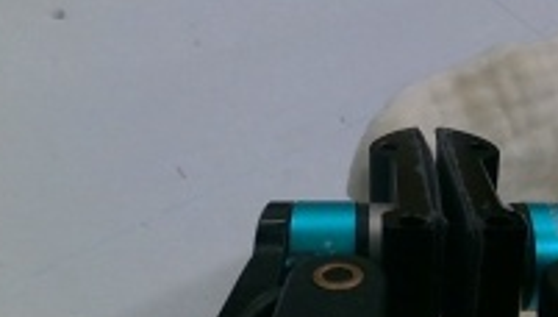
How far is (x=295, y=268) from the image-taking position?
71 millimetres

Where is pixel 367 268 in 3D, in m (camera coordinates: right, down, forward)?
(0.011, 0.013, 0.071)

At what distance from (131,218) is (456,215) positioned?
13.5cm

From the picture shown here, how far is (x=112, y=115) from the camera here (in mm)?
228

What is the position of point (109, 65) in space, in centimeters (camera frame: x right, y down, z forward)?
(-6.5, -3.7, 24.7)

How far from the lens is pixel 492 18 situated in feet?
0.98

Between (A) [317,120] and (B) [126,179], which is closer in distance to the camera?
(B) [126,179]

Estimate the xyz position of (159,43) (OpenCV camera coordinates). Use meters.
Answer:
(-0.048, -0.048, 0.259)

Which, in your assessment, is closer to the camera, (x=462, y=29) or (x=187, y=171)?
(x=187, y=171)

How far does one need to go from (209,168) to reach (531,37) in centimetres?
18.1

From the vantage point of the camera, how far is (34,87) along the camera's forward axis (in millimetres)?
235

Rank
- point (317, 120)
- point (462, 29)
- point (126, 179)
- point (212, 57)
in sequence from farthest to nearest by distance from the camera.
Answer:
point (462, 29) → point (212, 57) → point (317, 120) → point (126, 179)

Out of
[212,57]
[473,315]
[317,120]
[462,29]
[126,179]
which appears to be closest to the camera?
[473,315]

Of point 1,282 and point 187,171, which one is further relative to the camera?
point 187,171

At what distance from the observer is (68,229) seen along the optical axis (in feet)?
0.63

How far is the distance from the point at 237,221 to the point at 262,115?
51 millimetres

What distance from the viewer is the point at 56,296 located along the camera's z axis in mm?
177

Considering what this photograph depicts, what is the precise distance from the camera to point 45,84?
0.24 m

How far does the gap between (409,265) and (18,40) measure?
220mm

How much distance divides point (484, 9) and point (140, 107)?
0.602ft

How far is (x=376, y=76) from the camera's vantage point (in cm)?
25.7

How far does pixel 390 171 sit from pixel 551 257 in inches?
1.09

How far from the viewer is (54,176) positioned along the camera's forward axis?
206 millimetres
